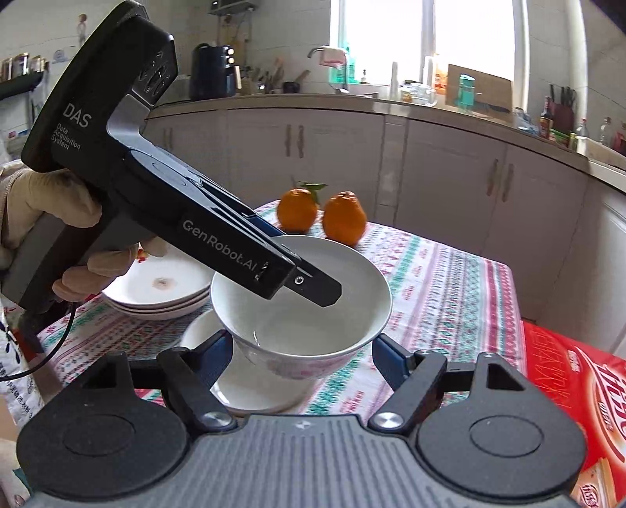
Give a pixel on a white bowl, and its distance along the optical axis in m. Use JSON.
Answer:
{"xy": [301, 309], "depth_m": 0.188}

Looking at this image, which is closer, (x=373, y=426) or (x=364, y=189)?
(x=373, y=426)

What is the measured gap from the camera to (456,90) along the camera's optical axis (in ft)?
3.486

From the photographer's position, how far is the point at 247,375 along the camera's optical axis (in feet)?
0.851

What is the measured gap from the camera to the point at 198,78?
1.200 m

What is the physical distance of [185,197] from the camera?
95 mm

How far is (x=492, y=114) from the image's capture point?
1025 mm

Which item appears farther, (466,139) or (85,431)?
(466,139)

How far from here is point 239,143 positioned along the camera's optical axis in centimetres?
128.2

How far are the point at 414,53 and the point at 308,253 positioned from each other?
1.650 m

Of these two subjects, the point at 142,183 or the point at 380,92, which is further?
the point at 380,92

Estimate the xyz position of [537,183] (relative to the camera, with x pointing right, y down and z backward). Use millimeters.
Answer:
(849, -312, -772)

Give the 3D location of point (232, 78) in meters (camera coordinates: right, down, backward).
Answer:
(-0.359, -0.966, -1.219)

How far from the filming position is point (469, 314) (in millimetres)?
366

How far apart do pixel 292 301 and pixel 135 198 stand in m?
0.120

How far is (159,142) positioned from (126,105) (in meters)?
1.772

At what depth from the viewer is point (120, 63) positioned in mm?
78

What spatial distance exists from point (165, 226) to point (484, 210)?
112.6 centimetres
